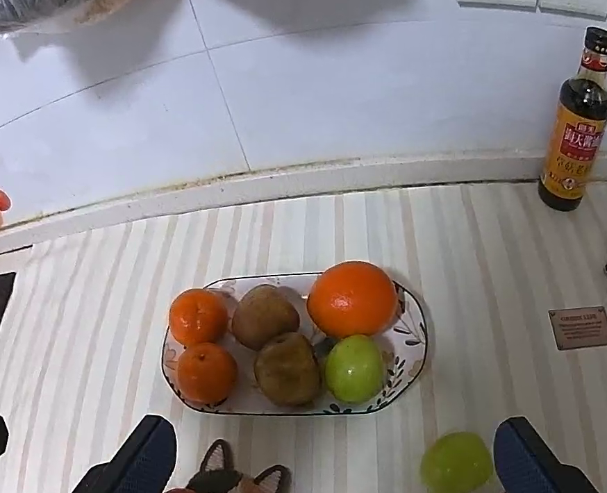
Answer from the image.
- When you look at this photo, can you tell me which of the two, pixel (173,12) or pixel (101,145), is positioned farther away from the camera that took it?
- Pixel (101,145).
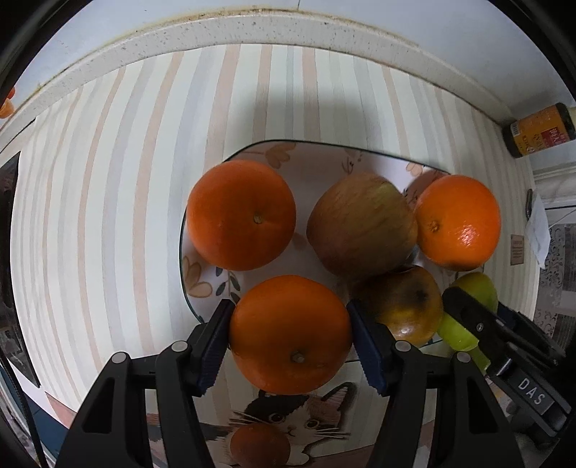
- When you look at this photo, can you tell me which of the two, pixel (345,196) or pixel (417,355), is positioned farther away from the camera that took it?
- Pixel (345,196).
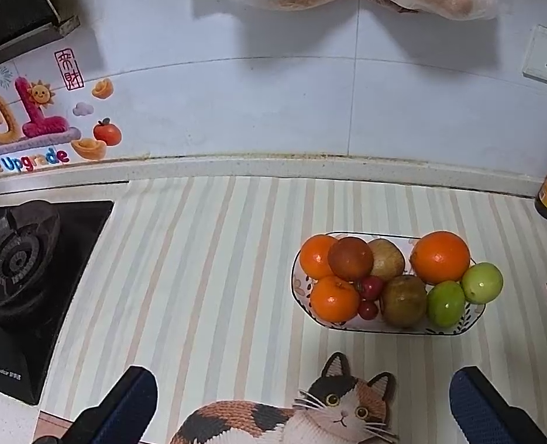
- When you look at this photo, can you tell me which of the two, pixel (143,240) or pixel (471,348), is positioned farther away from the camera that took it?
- Pixel (143,240).
